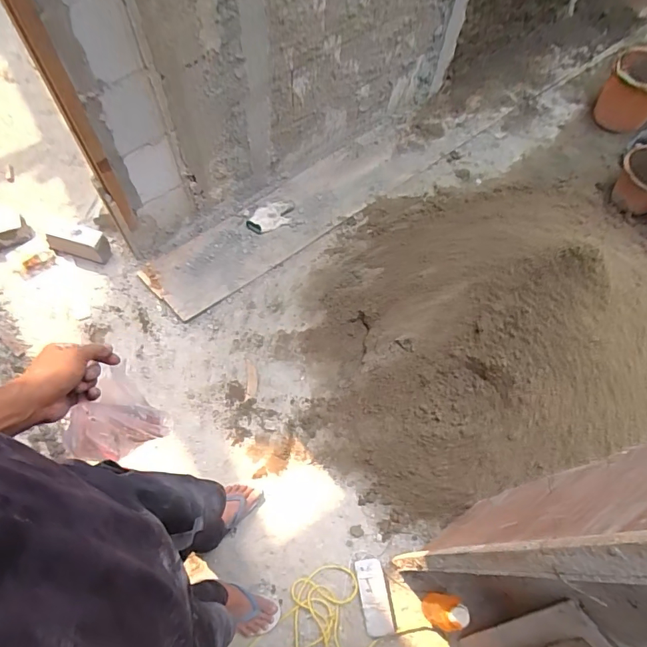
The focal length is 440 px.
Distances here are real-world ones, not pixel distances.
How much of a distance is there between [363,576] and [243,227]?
4.476 feet

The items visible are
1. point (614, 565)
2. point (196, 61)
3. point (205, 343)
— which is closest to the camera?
point (614, 565)

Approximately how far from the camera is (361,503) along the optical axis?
4.398ft

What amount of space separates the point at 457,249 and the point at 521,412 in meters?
0.59

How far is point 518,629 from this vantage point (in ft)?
3.20

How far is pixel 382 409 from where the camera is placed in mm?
1414

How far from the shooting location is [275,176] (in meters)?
1.98

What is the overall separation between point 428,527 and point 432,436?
279 mm

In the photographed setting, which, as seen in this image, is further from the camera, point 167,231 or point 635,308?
point 167,231

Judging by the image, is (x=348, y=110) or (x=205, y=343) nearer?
(x=205, y=343)

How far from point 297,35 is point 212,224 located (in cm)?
70.3

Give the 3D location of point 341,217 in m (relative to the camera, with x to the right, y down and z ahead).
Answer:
(0.070, -0.426, 1.955)

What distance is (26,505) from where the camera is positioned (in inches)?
9.11

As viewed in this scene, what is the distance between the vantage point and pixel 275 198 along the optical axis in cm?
194.7

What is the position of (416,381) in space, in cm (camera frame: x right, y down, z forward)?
(28.5, 19.2, 138.2)

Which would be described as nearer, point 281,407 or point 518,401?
point 518,401

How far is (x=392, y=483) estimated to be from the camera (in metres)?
1.34

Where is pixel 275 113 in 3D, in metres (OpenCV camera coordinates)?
(-0.189, -0.766, 1.779)

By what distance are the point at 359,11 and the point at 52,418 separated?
1766mm

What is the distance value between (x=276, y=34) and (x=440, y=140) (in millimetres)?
961

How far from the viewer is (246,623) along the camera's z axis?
1136mm

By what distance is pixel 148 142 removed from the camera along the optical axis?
1.52m

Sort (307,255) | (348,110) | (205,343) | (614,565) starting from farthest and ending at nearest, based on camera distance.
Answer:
1. (348,110)
2. (307,255)
3. (205,343)
4. (614,565)
